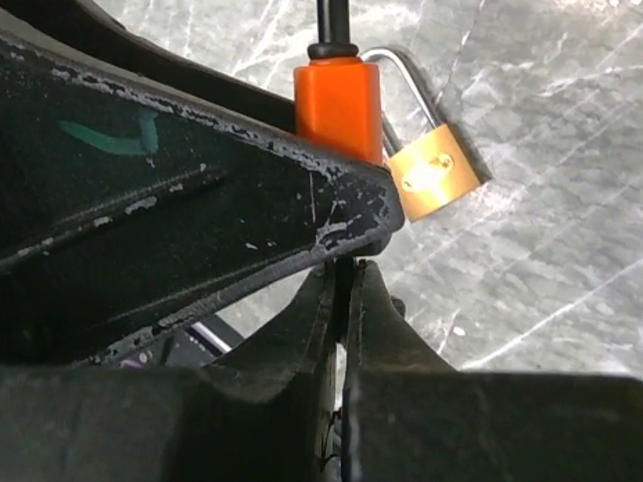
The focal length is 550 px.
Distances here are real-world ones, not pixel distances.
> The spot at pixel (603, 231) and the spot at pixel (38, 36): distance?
Roughly 30.2cm
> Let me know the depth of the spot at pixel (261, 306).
Roughly 48.1cm
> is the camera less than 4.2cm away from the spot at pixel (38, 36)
No
